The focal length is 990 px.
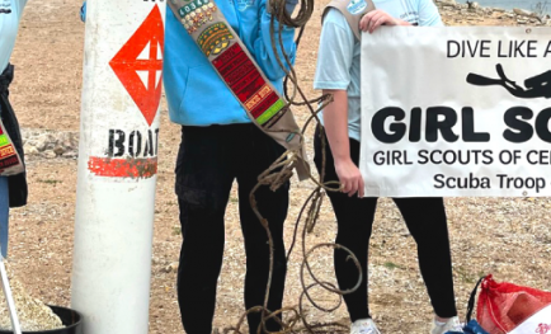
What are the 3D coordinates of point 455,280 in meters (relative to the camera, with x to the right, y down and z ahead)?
(1.19, 0.74, 6.51)

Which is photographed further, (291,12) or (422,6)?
(422,6)

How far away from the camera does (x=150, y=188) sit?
397cm

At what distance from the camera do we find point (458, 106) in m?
5.08

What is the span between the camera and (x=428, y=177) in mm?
4990

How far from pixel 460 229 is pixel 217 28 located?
13.4ft

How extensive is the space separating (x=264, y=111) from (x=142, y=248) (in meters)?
0.76

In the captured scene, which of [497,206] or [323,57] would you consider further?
[497,206]

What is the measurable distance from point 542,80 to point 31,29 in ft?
57.4

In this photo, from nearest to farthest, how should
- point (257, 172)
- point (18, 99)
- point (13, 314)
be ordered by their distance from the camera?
point (13, 314) < point (257, 172) < point (18, 99)

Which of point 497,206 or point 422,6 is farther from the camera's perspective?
point 497,206

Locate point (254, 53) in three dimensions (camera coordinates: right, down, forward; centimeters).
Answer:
(-9, -48, 419)

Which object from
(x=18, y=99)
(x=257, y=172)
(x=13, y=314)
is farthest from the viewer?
(x=18, y=99)

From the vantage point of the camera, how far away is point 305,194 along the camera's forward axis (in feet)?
28.8

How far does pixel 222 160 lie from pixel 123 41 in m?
0.72

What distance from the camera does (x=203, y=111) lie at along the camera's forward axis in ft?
13.5

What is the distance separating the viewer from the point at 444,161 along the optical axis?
504 cm

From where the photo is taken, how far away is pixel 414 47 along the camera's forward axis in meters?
4.93

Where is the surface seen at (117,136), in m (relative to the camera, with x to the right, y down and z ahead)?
(-0.61, -0.12, 3.85)

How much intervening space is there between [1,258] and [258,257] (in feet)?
4.06

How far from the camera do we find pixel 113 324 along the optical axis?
397 centimetres

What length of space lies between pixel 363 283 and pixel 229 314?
1.12 meters

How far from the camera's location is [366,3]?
472cm
